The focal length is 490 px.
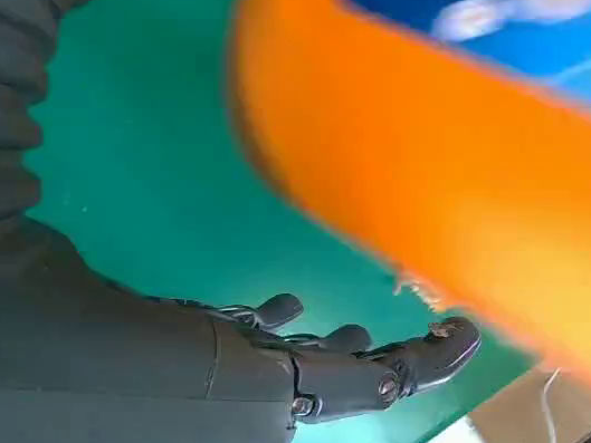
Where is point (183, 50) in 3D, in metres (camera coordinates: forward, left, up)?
(0.219, 0.048, 0.075)

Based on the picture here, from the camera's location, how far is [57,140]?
22.6cm

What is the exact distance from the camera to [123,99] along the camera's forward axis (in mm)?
224

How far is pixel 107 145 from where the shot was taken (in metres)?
0.235

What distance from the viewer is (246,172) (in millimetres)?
274

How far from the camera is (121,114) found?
0.228 meters

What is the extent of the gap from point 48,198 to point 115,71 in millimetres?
69

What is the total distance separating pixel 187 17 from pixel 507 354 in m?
0.610

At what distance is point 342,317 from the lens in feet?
1.345

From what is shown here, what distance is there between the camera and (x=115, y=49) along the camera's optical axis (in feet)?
0.688

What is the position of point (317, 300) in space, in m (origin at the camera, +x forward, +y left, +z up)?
(0.379, -0.019, -0.062)

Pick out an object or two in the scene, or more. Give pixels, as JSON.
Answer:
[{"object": "blurred bottle", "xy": [563, 227]}]

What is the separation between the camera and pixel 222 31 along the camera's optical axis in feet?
0.718
